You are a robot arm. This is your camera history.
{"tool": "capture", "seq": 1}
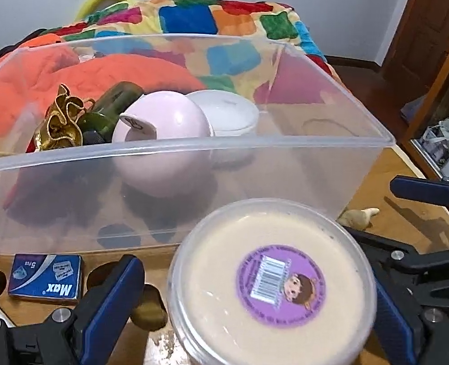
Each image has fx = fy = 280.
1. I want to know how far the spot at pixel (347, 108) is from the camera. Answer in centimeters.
16.1 centimetres, roughly.
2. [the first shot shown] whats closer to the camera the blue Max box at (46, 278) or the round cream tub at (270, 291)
the round cream tub
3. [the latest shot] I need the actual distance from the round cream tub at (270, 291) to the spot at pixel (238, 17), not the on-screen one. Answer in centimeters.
Just about 76.8 centimetres.
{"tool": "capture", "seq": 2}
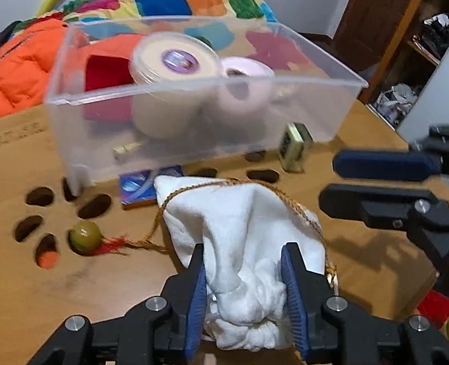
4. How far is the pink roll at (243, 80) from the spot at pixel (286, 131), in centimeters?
Just about 6.8 centimetres.
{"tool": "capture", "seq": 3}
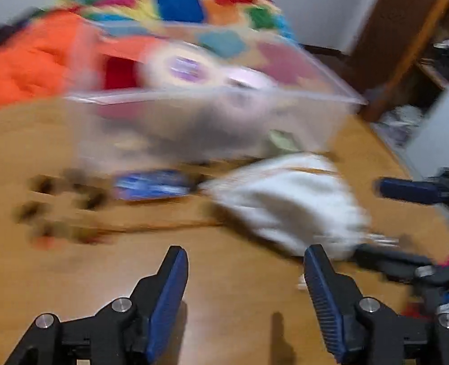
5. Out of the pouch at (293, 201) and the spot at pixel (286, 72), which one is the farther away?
The spot at pixel (286, 72) lies farther out.
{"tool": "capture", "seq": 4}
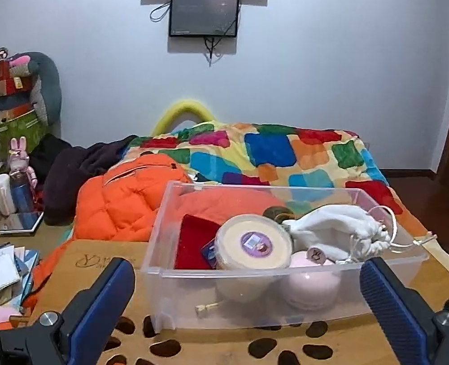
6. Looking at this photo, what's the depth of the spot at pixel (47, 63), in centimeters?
Its depth is about 137.3 centimetres.
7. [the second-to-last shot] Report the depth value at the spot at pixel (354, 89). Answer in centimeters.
Its depth is about 190.6 centimetres.
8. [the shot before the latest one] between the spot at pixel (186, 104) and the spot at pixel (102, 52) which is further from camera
The spot at pixel (102, 52) is further away.
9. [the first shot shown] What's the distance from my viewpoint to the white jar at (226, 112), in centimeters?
That's 20.1 centimetres.
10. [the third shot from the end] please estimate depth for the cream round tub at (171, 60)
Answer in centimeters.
18.5 centimetres.
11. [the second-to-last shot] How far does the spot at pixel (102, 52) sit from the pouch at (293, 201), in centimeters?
Roughly 25.6 centimetres in a straight line.
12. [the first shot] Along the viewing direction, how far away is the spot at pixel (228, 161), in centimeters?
Approximately 11.2 centimetres.
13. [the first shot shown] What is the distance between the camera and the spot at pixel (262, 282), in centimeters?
The spot at pixel (262, 282) sits about 8.0 centimetres away.
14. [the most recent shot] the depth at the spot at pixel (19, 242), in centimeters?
That's 71.7 centimetres.
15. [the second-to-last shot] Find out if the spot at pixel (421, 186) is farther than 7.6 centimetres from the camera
Yes.
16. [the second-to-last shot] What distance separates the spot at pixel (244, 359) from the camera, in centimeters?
It's roughly 14.1 centimetres from the lens.
